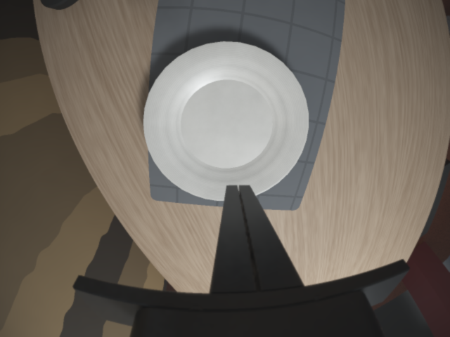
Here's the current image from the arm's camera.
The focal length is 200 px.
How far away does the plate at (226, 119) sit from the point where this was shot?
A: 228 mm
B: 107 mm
A: 228 mm
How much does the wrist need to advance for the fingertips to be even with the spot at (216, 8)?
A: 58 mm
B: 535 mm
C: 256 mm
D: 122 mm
D: 122 mm
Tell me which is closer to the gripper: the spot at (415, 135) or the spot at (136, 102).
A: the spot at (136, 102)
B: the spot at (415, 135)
A: the spot at (136, 102)
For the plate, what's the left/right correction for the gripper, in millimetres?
left 4 mm
